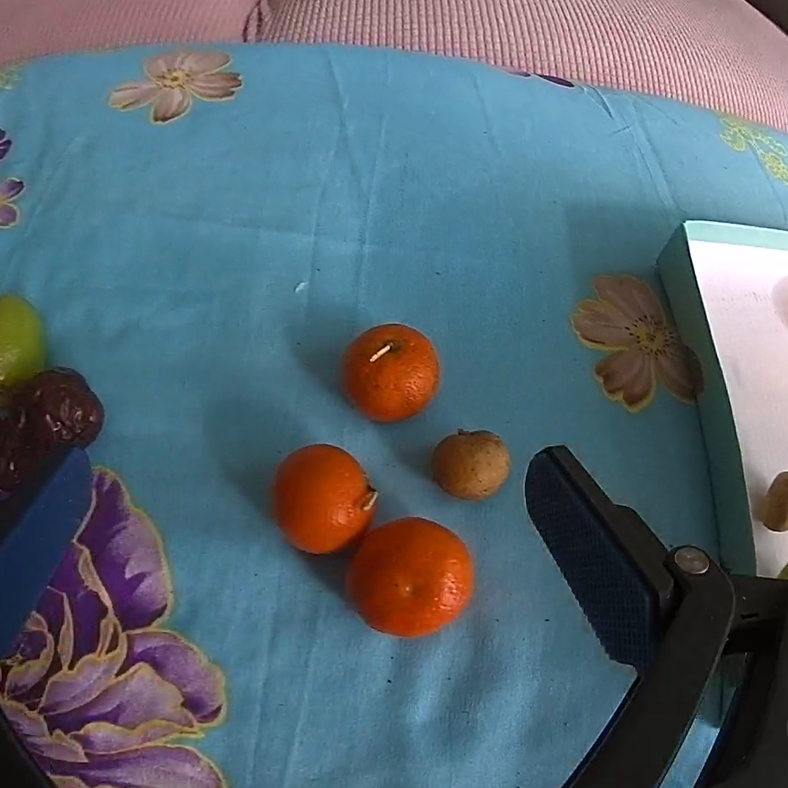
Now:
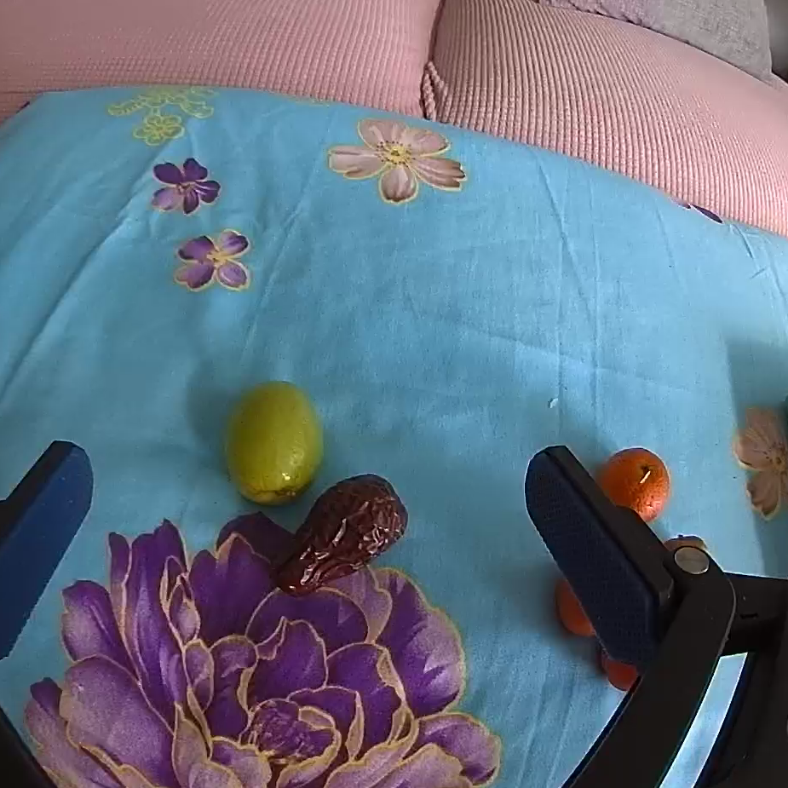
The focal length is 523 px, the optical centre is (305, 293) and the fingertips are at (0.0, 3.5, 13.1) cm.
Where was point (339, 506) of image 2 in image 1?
[25, 397]
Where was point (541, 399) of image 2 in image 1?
[286, 283]
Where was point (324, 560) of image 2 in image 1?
[15, 450]
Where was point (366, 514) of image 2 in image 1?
[42, 402]
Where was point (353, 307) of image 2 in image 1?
[98, 223]
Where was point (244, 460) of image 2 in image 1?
out of view
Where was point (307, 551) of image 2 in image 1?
[2, 442]
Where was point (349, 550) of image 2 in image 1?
[33, 438]
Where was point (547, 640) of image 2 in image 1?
[274, 556]
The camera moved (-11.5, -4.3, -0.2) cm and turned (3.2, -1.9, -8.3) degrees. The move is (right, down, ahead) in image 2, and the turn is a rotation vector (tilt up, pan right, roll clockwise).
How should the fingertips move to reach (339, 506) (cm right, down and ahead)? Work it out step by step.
Same point in image 1: (25, 397)
Lens distortion: too large to triangulate
Depth by eye ~ 17.3 cm
Right of the camera ~ 1.2 cm
Down from the camera ~ 7.5 cm
From the fingertips = (right, down, depth) - fingertips = (1.2, 7.5, 17.3) - (0.0, 3.5, 13.1) = (1.2, 4.0, 4.2) cm
If I closed now, would that point be between the fingertips? no
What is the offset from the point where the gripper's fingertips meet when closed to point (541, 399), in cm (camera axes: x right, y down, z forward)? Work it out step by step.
Same point in image 1: (286, 283)
Lens distortion: too large to triangulate
Depth by eye ~ 23.0 cm
Right of the camera ~ 11.4 cm
Down from the camera ~ 5.1 cm
From the fingertips = (right, down, depth) - fingertips = (11.4, 5.1, 23.0) - (0.0, 3.5, 13.1) = (11.4, 1.6, 9.9) cm
If I closed now, would that point be between the fingertips? no
